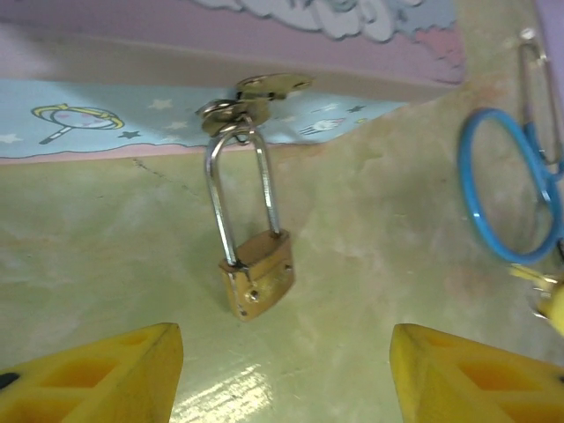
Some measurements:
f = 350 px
> Quick one: fingertip distance to the small brass padlock at 257,270 in mm? Just the number.
32
